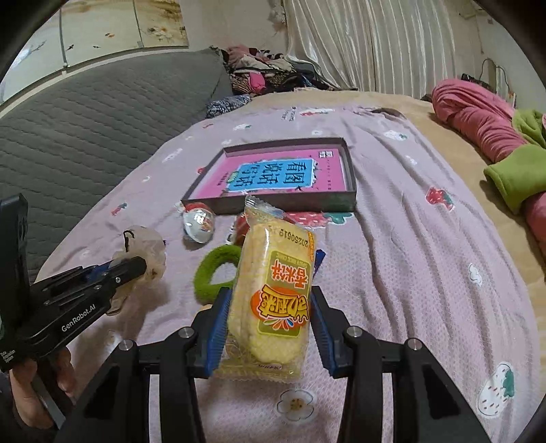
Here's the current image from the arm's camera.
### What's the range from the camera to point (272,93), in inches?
About 60.1 in.

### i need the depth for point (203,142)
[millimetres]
About 643 mm.

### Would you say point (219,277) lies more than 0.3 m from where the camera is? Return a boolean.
false

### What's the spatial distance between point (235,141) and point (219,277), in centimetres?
approx 48.3 cm

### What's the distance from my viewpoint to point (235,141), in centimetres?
Roughly 58.3 cm.

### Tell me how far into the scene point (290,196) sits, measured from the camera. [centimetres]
The camera is 30.8 cm from point (290,196).

